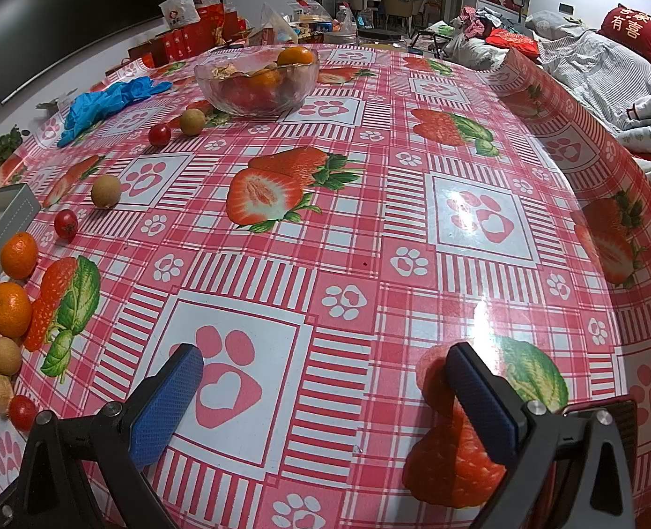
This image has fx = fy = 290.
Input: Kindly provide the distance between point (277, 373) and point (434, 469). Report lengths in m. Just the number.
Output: 0.074
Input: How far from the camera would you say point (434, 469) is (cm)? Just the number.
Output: 8.3
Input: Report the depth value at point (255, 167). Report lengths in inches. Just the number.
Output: 7.5
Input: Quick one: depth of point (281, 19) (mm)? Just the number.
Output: 525
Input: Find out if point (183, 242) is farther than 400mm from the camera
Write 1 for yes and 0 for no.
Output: 0
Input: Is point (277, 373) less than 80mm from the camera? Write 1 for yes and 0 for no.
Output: 0
